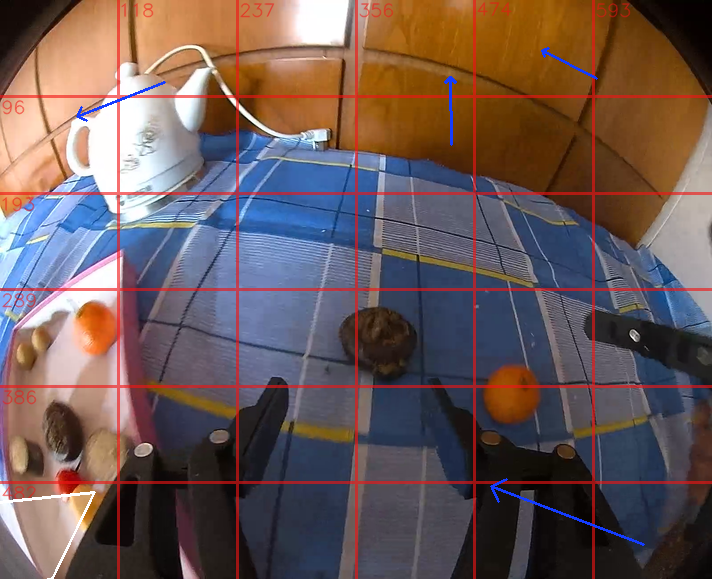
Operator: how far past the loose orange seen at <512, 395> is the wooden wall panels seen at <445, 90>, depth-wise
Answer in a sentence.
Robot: The extra depth of the wooden wall panels seen at <445, 90> over the loose orange seen at <512, 395> is 0.139 m.
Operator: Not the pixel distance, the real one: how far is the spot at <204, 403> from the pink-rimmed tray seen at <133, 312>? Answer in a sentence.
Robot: Between the spot at <204, 403> and the pink-rimmed tray seen at <133, 312>, the distance is 0.099 m.
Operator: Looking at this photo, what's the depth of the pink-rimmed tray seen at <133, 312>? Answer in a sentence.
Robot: Seen from the camera, the pink-rimmed tray seen at <133, 312> lies at a depth of 0.163 m.
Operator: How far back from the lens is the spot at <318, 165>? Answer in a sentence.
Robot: The distance between the lens and the spot at <318, 165> is 0.318 m.
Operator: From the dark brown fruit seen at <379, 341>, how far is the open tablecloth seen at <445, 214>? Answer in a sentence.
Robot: The direct distance between the dark brown fruit seen at <379, 341> and the open tablecloth seen at <445, 214> works out to 0.200 m.
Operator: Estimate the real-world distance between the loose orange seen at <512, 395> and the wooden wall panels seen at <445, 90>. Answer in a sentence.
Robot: A straight line from the loose orange seen at <512, 395> to the wooden wall panels seen at <445, 90> would be 0.394 m long.
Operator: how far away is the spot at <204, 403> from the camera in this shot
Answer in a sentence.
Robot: The range from the camera to the spot at <204, 403> is 0.143 m.
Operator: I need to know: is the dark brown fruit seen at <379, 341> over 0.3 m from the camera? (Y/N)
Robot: N
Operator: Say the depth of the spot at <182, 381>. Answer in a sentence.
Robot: The scene depth at the spot at <182, 381> is 0.148 m.
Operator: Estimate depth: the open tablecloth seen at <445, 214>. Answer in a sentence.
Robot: The open tablecloth seen at <445, 214> lies at roughly 0.285 m from the camera.
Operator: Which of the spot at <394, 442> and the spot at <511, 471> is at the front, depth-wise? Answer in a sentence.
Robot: Weighing the spot at <394, 442> against the spot at <511, 471> for camera distance, the nearer is the spot at <511, 471>.
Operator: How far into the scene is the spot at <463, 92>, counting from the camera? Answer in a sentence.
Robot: The spot at <463, 92> is at a depth of 0.278 m.
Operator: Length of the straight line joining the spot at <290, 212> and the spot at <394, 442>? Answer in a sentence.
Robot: The vector from the spot at <290, 212> to the spot at <394, 442> has a length of 0.222 m.
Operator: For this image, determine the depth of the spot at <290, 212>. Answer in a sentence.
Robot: From where the picture was taken, the spot at <290, 212> is about 0.253 m away.
